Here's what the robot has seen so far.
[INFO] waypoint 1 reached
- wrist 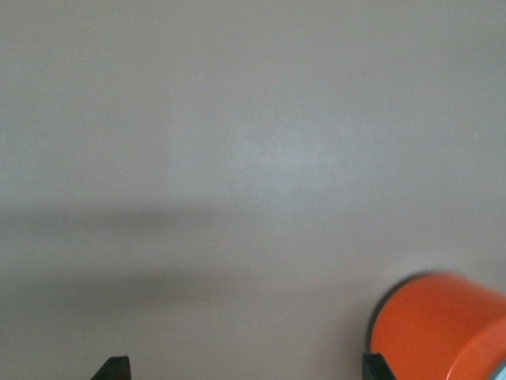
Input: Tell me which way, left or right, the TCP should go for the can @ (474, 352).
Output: right
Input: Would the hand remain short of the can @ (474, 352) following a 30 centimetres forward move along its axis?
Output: no
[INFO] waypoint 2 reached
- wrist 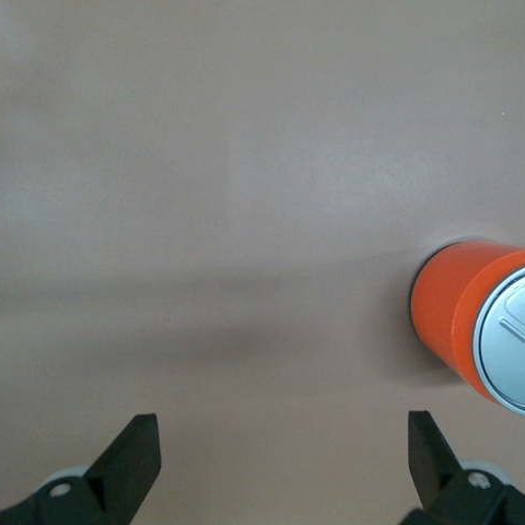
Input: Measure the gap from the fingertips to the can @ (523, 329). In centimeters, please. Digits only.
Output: 34.2
